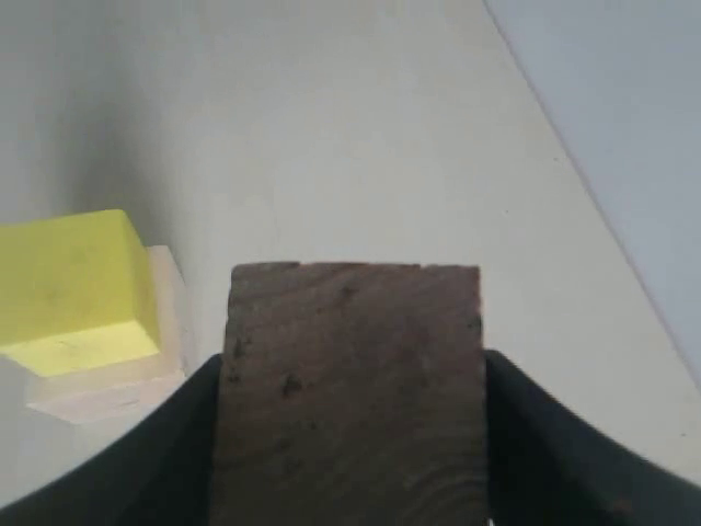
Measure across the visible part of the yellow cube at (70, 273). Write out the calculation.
Actual size ≈ 8.0 cm
Edges: (62, 217), (84, 369)
Size in pixels = √((84 − 62)² + (369 − 217)²) = 154 px
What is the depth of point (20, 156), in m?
0.432
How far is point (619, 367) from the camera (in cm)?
41.6
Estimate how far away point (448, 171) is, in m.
0.477
